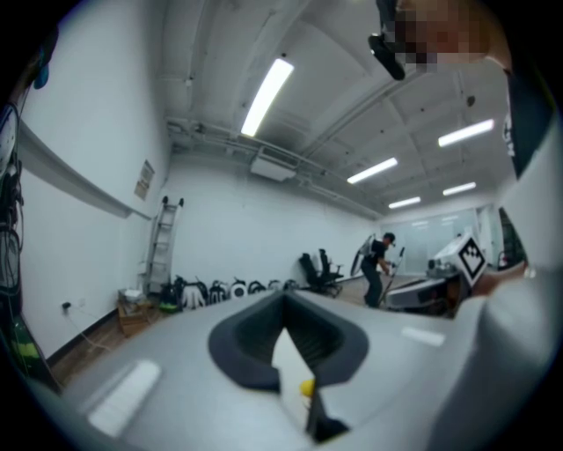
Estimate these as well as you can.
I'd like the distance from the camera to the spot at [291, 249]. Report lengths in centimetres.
Its depth is about 334.8 cm.
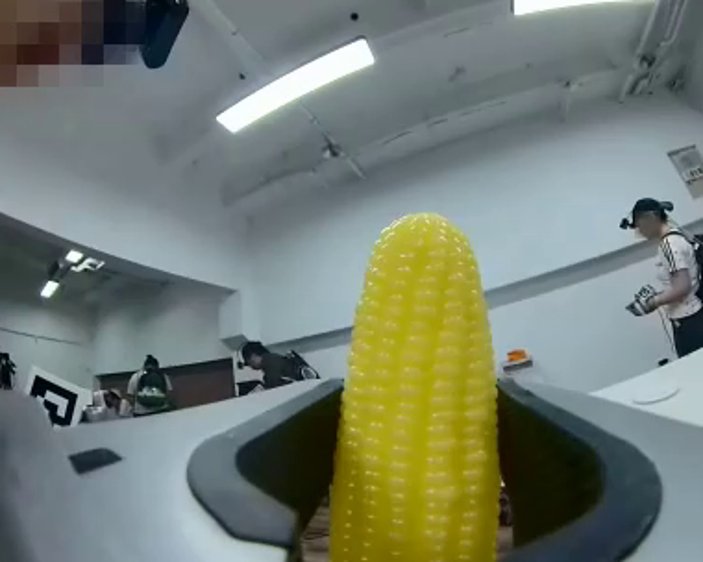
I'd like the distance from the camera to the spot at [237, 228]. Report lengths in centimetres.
Its depth is about 353.1 cm.
